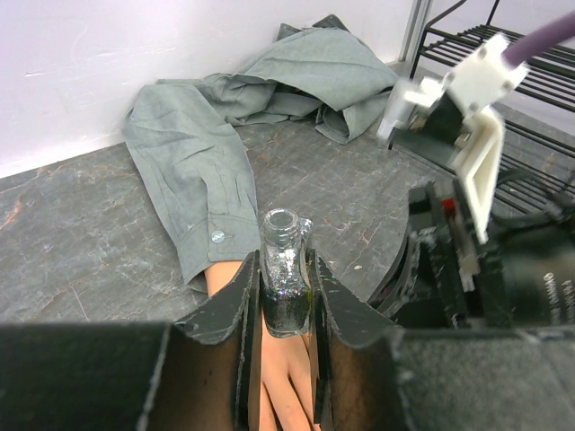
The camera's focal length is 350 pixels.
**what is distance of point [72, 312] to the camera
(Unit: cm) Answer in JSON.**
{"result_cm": 31.0}

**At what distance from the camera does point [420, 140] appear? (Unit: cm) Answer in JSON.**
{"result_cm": 14.9}

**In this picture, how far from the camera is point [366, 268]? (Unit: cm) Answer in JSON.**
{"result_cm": 36.3}

